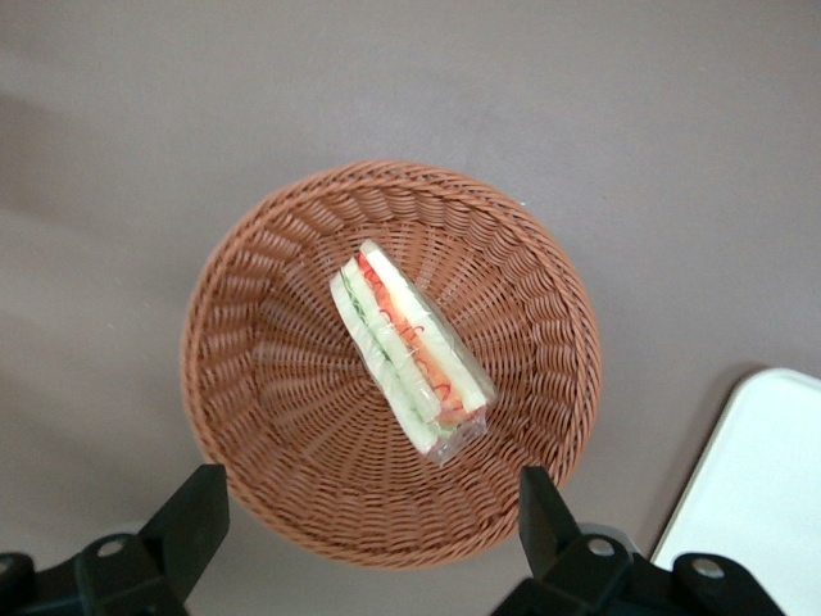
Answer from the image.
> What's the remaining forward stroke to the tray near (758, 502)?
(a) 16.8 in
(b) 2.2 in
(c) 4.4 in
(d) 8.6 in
d
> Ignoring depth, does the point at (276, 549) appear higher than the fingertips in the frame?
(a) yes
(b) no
b
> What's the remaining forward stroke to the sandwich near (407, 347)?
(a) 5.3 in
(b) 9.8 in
a
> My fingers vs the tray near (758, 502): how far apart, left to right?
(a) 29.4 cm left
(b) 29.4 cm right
b
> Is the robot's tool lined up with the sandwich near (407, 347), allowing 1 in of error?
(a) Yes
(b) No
a
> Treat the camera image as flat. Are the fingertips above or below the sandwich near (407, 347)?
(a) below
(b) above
a
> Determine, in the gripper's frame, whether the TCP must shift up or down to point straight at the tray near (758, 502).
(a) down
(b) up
a
